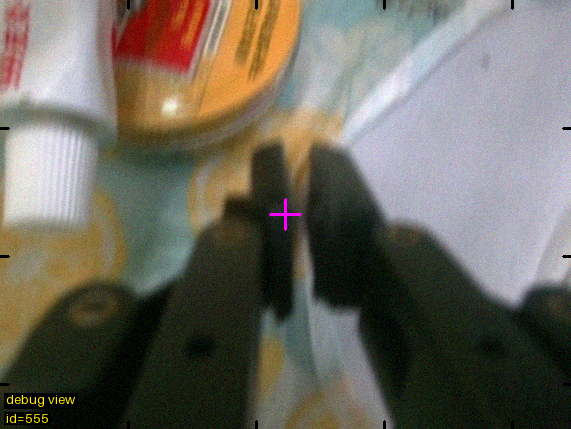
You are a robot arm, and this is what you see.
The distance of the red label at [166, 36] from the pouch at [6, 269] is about 73 millimetres.
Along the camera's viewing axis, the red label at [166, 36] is 95 millimetres out.
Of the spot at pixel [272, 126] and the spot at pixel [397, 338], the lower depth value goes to the spot at pixel [397, 338].
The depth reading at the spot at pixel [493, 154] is 121 millimetres.
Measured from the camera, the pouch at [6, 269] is 98 millimetres away.
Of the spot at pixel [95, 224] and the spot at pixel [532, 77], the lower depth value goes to the spot at pixel [95, 224].
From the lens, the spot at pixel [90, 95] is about 66 millimetres away.
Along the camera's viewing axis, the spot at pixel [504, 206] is 117 millimetres out.
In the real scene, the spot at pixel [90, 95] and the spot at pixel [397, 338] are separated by 66 millimetres, point to point.
